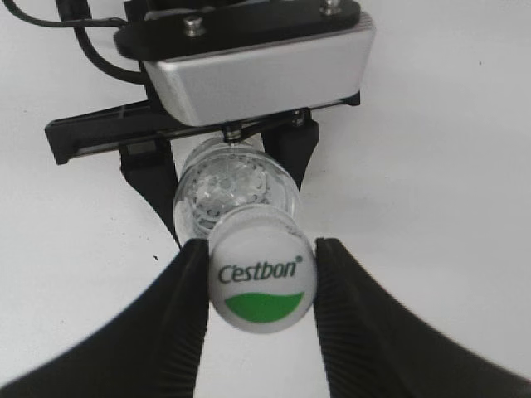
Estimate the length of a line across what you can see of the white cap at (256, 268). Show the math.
Physical size ~ 2.9 cm
Endpoints: (209, 270), (315, 267)
Size in pixels = sqrt((315 - 209)**2 + (270 - 267)**2) = 106 px
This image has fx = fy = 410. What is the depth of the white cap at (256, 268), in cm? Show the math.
Distance = focal length * physical size / size in pixels = 410 * 2.9 / 106 = 11.2 cm
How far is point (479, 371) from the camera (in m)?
0.06
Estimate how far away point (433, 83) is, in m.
0.30
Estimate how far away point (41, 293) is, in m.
0.29
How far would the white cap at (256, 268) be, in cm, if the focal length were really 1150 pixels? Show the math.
Distance = focal length * physical size / size in pixels = 1150 * 2.9 / 106 = 31.5 cm
